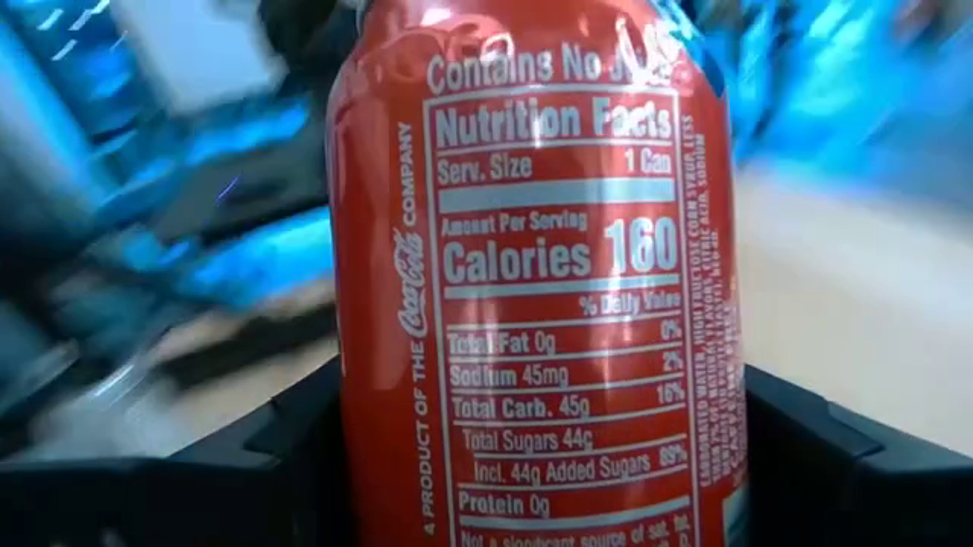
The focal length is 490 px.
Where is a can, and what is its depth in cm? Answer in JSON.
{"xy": [532, 172], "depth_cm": 5.8}
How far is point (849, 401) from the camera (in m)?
0.225
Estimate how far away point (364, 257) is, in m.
0.064
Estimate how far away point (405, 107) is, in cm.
6.0
